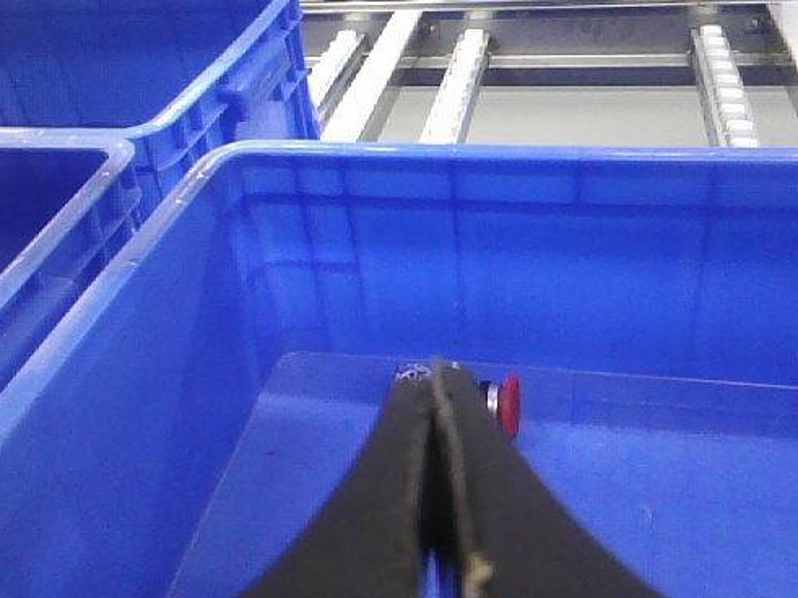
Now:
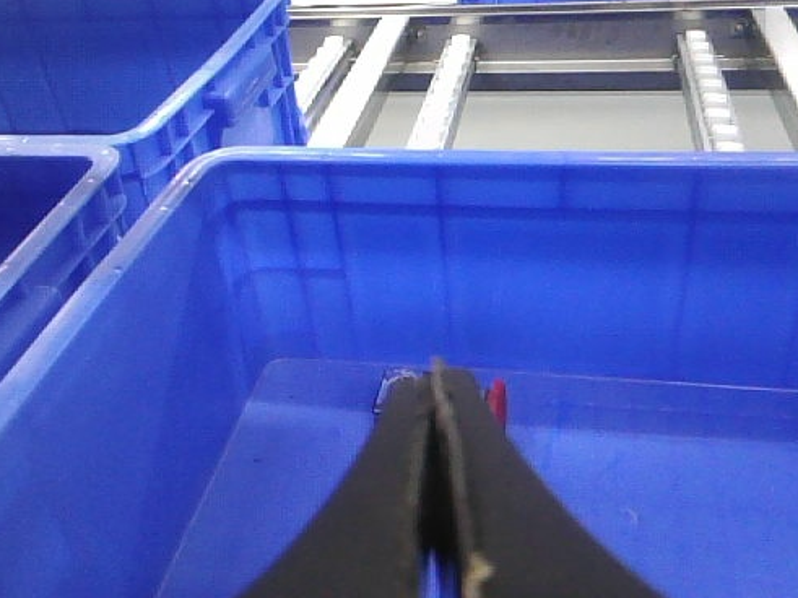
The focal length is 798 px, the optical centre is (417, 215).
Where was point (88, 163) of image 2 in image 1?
[103, 155]
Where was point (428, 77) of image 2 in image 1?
[441, 71]
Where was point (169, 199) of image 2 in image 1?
[184, 192]
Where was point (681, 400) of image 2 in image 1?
[696, 397]
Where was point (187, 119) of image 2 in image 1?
[201, 113]
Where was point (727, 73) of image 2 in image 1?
[742, 69]
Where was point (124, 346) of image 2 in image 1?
[139, 339]
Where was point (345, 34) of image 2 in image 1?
[358, 29]
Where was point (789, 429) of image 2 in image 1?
out of view
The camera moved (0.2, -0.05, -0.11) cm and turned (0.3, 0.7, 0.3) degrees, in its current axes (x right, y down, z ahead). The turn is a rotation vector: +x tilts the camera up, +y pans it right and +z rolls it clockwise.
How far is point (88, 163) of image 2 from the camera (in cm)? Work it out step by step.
Match in image 1: (103, 155)
Lens distortion: small
With the camera's turn undone = (103, 155) rotated by (-0.3, -0.7, -0.3) degrees = (92, 161)
Shift in x = 92 - 88 = 4 px, too small to triangulate
Depth by eye ≈ 48.4 cm
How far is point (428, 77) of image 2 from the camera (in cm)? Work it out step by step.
Match in image 1: (441, 71)
Lens distortion: small
With the camera's turn undone = (441, 71) rotated by (-0.3, -0.7, -0.3) degrees = (430, 75)
Shift in x = 430 - 428 = 2 px, too small to triangulate
Depth by eye ≈ 109.5 cm
